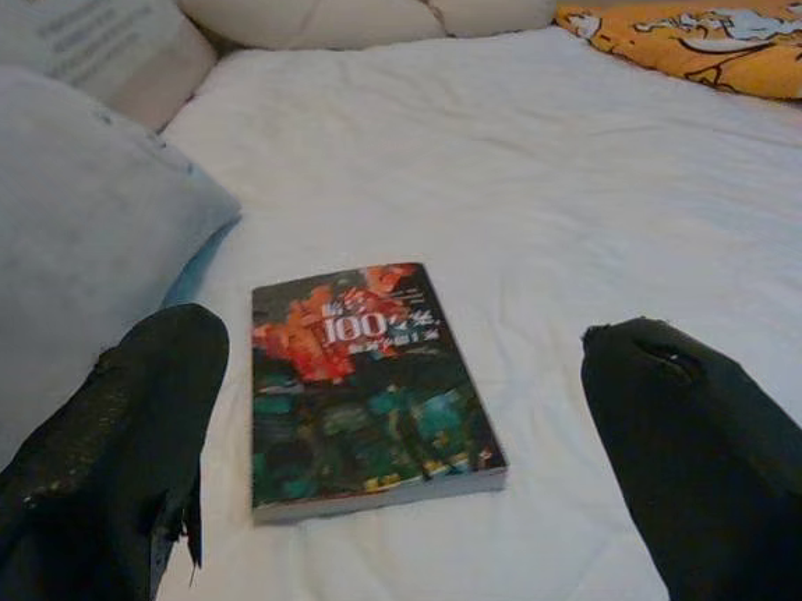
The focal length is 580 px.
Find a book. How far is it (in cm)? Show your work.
Position in the image: (363, 385)
Edge pixels: (252, 407), (468, 371)
Apparent span = sqrt((468 - 252)^2 + (407 - 371)^2) = 219 px
Actual span: about 14.2 cm
Depth = focal length * actual span / apparent span = 580 * 14.2 / 219 = 37.6 cm
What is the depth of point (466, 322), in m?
0.443
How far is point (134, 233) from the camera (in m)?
0.375
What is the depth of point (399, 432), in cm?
34.4
